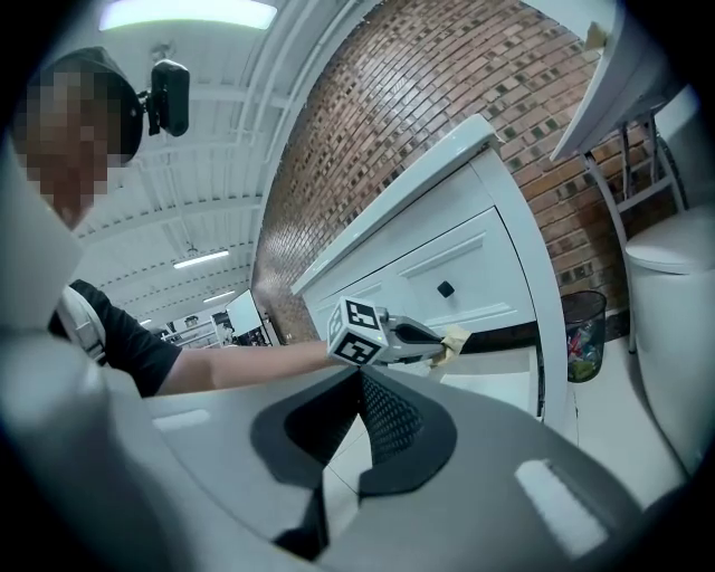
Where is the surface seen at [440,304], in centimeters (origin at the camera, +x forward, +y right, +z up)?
(36.9, 19.1, -4.7)

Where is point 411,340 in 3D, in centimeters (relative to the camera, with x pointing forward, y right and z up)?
(30.2, 10.0, -10.5)

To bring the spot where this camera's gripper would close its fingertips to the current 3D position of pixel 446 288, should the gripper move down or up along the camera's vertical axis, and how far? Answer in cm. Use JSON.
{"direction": "up", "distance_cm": 4.4}

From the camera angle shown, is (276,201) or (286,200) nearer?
(286,200)

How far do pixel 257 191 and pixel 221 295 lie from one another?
358.4cm

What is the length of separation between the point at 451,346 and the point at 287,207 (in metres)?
2.24

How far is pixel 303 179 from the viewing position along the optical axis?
1.49 metres

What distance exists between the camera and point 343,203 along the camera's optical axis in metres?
1.17

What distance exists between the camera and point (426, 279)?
37.8cm

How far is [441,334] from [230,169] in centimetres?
313.4

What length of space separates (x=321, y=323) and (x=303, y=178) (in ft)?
4.78

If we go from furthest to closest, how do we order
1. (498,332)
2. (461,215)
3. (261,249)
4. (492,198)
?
(261,249) → (498,332) → (461,215) → (492,198)

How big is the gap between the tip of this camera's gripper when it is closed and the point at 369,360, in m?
0.14

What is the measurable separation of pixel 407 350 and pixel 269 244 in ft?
10.47

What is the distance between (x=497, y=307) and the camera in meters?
0.28

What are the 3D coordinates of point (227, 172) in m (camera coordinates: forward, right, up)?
(1.865, -1.962, 1.672)

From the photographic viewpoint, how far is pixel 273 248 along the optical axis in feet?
8.99

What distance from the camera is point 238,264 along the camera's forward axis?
3.97 meters

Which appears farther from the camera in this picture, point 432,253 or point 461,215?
point 432,253

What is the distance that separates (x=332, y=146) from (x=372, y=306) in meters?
1.37

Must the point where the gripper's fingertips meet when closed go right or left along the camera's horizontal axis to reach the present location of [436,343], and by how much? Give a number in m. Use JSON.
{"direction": "right", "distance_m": 0.145}

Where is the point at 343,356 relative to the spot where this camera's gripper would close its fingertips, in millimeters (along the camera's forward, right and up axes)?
(130, -15, -54)

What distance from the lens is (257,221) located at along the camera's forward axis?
3023 mm

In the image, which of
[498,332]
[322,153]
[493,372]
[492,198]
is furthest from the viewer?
[322,153]

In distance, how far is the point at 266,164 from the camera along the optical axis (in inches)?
80.24

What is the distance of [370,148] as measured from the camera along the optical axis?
857mm

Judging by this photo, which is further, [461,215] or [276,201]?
[276,201]
